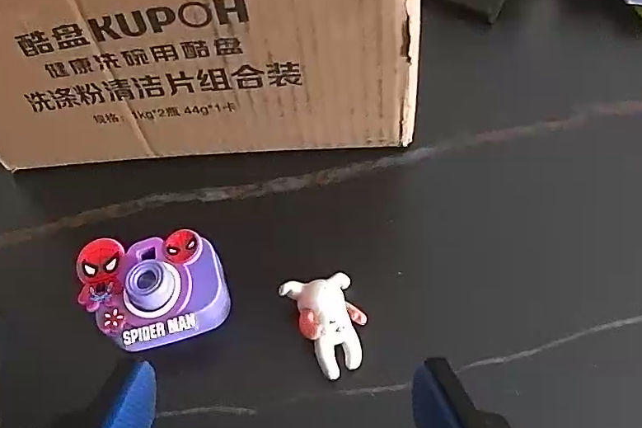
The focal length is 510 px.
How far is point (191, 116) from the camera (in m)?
0.231
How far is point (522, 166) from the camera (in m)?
0.225
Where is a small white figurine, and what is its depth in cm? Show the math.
Position in the image: (330, 317)
Opposite edges: (311, 281), (359, 365)
Size in the image = sqrt((359 - 311)^2 + (365 - 281)^2) = 97 px
Real size: about 3.7 cm
Depth = focal length * real size / size in the image = 510 * 3.7 / 97 = 19.5 cm
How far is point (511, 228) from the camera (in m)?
0.208
